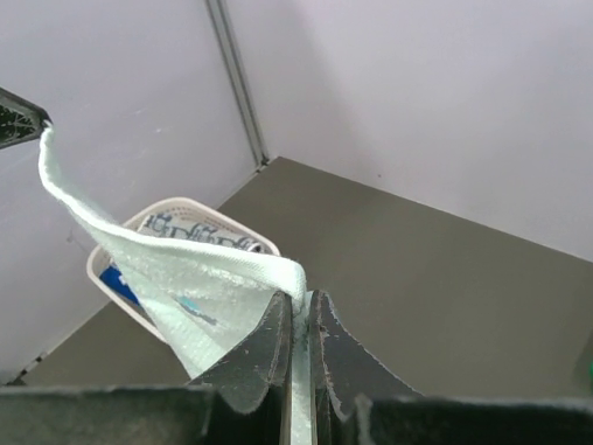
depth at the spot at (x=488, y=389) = 0.623 m
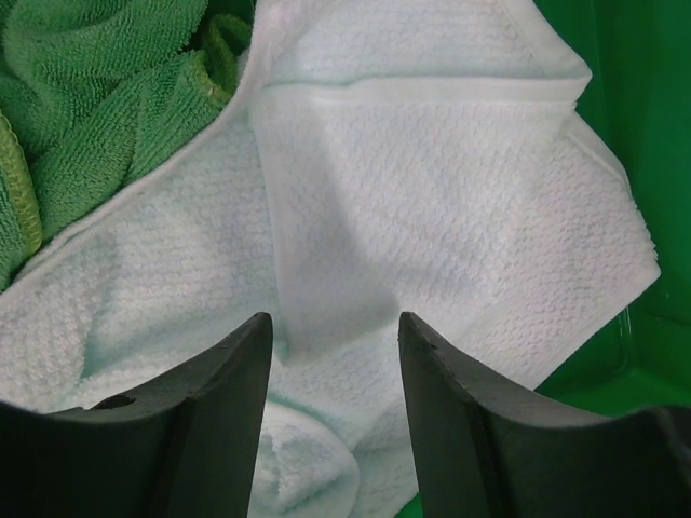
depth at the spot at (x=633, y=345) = 0.209 m
